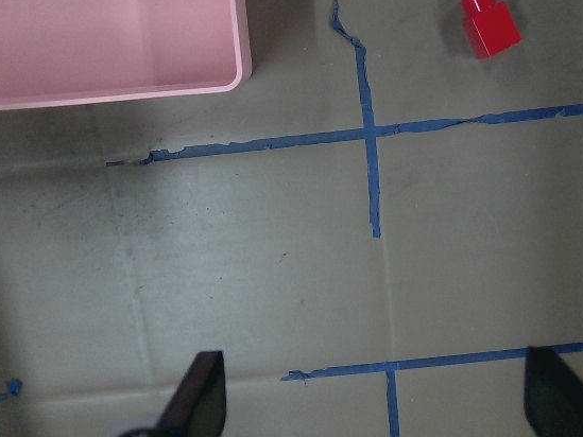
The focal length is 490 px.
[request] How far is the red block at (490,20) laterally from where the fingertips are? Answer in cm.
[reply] right 11.7
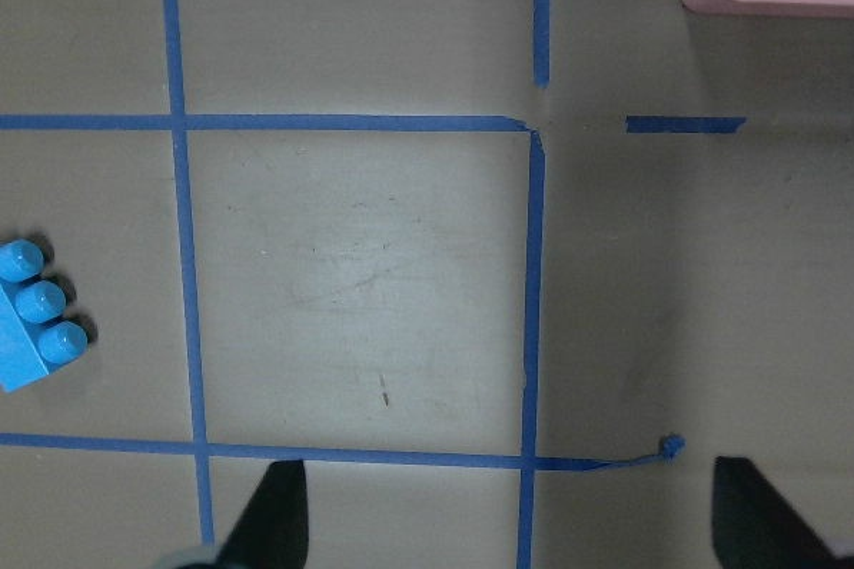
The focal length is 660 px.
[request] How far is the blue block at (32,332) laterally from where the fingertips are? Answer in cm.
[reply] left 30.7
